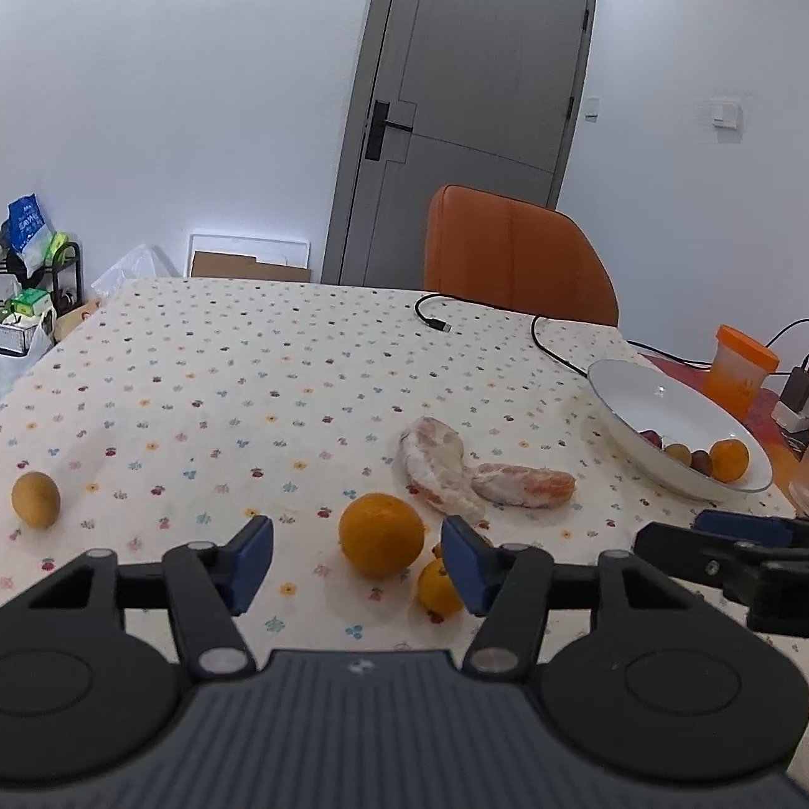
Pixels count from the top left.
Q1. When the orange at (380, 529) is spotted before the orange-lidded jar during a straight side-to-side glance across the photo, toward which side, left or right, is the glance moving?
A1. right

Q2. To touch the small yellow fruit at (34, 493), would the camera have to travel farther than the orange-lidded jar is from it?
A2. no

Q3. If the small yellow fruit at (34, 493) is towed to the right on screen, is it being pulled toward the orange-lidded jar?
A3. yes

Q4. Sliding the small yellow fruit at (34, 493) toward the orange at (380, 529)? Push it left or right, as the camera sees it?
A4. right

Q5. If a grayscale depth render shows close things white and distant things black, which would be whiter, the orange-lidded jar or the small yellow fruit at (34, 493)?
A5. the small yellow fruit

Q6. If you scatter-plot the objects' pixel coordinates on matplotlib's default y-up axes without inverting them, which of the orange-lidded jar or the small yellow fruit at (34, 493) is plotted higher?
A6. the small yellow fruit

